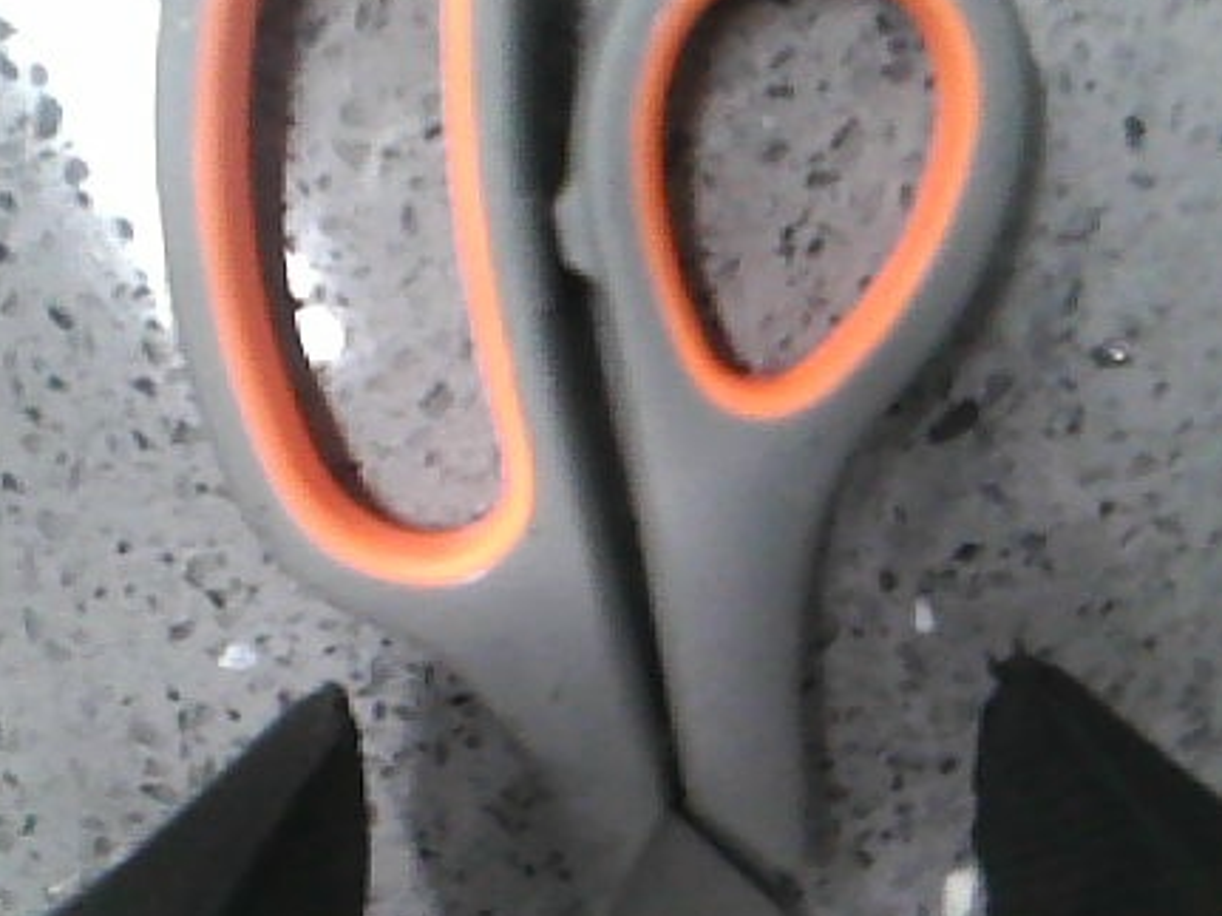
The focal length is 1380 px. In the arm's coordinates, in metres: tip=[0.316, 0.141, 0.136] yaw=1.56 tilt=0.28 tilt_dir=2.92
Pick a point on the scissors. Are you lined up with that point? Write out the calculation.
Scissors: at (613, 378)
Spot straight below the gripper: (679, 728)
Offset right in the picture ~ -0.004 m
Offset up in the picture ~ 0.034 m
Picture right, in the arm's axes = (cos(yaw), sin(yaw)) = (cos(1.56), sin(1.56)) = (0.011, 1.000)
Picture up, in the arm's axes = (-sin(yaw), cos(yaw)) = (-1.000, 0.011)
Move = offset right * picture right + offset up * picture up = -0.004 * (0.011, 1.000) + 0.034 * (-1.000, 0.011) = (-0.034, -0.004) m
New position = tip + move = (0.316, 0.141) + (-0.034, -0.004) = (0.282, 0.137) m
Length of the move = sqrt((-0.034)**2 + (-0.004)**2) = 0.034 m
Lined up (within 0.02 m)? 0.034 >= 0.02, so no
